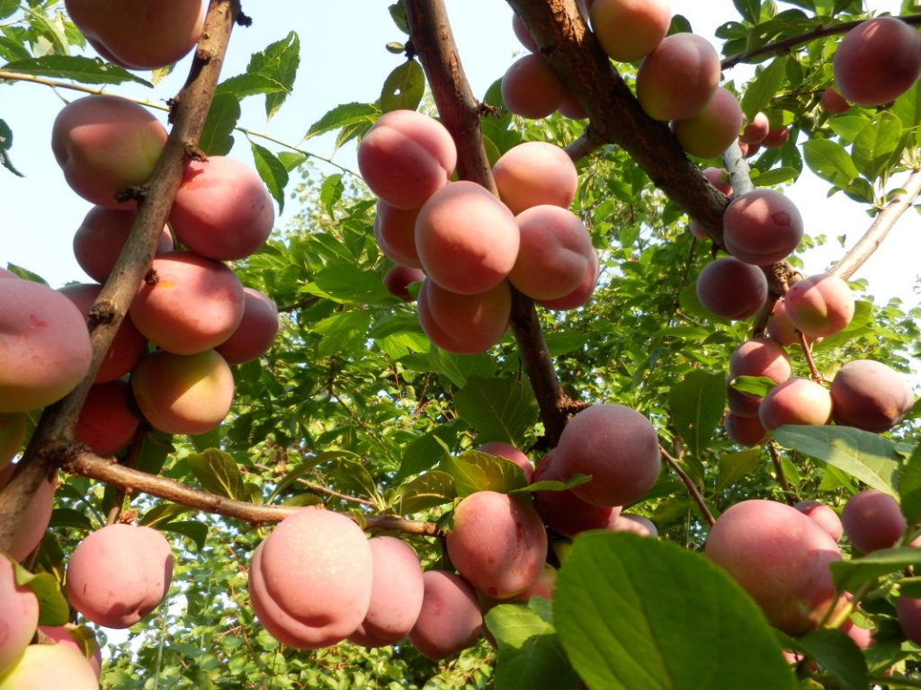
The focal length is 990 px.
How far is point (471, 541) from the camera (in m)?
0.44
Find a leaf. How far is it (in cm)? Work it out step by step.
Position in the image: (846, 452)
Endpoints: (775, 429), (898, 469)
Apparent span = √((898 - 775)² + (469 - 429)²) = 129 px
Physical span ≈ 5.0 cm
Distance from the camera = focal length · physical span / apparent span = 990 · 5.0 / 129 = 38.4 cm
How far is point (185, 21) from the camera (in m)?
0.44
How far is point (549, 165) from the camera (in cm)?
52.5
